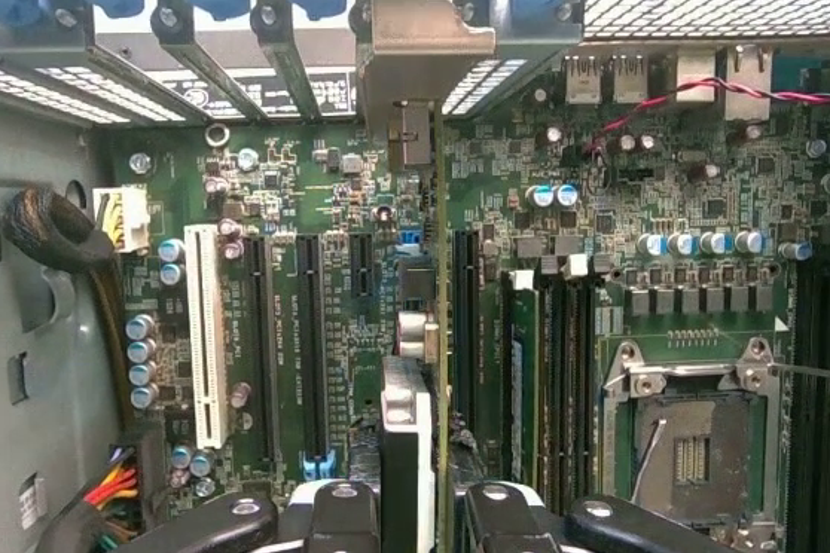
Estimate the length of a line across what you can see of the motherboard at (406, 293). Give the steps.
Actual size ≈ 27.5 cm
Edges: (123, 271), (792, 325)
Size in pixels = √((792 − 123)² + (325 − 271)²) = 671 px
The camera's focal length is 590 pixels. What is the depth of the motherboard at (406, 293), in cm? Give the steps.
Depth = focal length × actual size / size in pixels = 590 × 27.5 / 671 = 24.2 cm
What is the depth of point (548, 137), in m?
0.222
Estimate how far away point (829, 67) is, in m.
0.226
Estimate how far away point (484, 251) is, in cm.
23.4
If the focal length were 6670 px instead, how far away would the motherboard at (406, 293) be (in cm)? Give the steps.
Depth = focal length × actual size / size in pixels = 6670 × 27.5 / 671 = 273.4 cm
